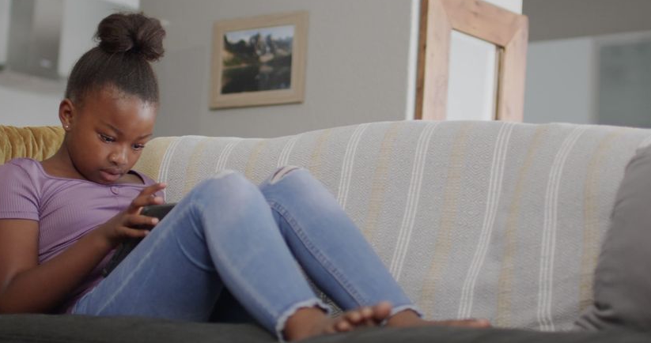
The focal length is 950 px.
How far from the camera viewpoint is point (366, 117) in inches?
162

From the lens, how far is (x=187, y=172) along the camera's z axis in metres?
2.24

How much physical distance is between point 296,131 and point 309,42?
41cm

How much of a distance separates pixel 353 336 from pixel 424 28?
3.00 meters

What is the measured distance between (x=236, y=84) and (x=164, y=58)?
48cm

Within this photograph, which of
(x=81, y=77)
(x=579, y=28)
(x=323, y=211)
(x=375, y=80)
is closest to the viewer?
(x=323, y=211)

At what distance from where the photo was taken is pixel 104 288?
165 centimetres

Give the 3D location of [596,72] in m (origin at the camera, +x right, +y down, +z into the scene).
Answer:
(1.90, -0.70, 6.64)

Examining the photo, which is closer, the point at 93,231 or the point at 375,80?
the point at 93,231

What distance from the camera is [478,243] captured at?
1807 mm

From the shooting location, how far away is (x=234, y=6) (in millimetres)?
4634

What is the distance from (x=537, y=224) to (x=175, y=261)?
66 cm

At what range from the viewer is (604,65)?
6619 mm

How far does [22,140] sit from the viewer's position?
211cm

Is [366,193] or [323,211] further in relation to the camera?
[366,193]

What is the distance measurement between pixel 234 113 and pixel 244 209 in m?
3.16

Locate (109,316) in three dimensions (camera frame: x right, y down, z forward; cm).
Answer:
(-35, 24, 156)

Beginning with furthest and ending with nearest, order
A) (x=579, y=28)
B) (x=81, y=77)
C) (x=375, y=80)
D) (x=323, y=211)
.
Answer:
1. (x=579, y=28)
2. (x=375, y=80)
3. (x=81, y=77)
4. (x=323, y=211)

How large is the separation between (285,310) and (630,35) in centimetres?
580

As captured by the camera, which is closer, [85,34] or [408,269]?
[408,269]

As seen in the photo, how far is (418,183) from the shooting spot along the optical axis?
6.35 feet

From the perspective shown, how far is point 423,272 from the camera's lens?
1821 millimetres

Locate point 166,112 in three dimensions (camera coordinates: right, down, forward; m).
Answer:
(-0.81, -0.30, 4.90)
